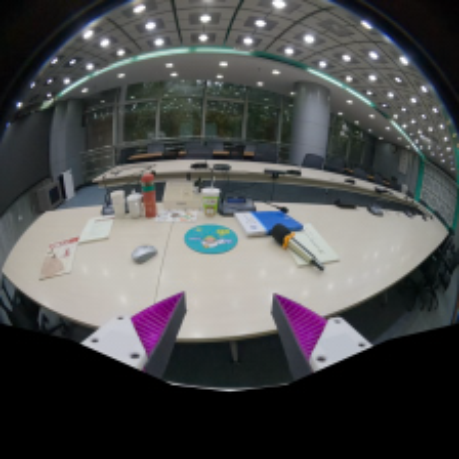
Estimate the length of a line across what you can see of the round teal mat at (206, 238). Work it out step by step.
Physical size ≈ 21.1 cm
Edge pixels: (185, 238), (236, 238)
Size in the image = 236 - 185 = 51 px
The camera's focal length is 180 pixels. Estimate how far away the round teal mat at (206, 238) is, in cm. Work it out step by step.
Depth = focal length * physical size / size in the image = 180 * 21.1 / 51 = 74.5 cm
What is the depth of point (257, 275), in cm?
56.2
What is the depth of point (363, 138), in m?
5.883
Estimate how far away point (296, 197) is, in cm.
374.3
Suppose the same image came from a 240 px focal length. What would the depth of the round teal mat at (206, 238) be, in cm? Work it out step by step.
Depth = focal length * physical size / size in the image = 240 * 21.1 / 51 = 99.3 cm
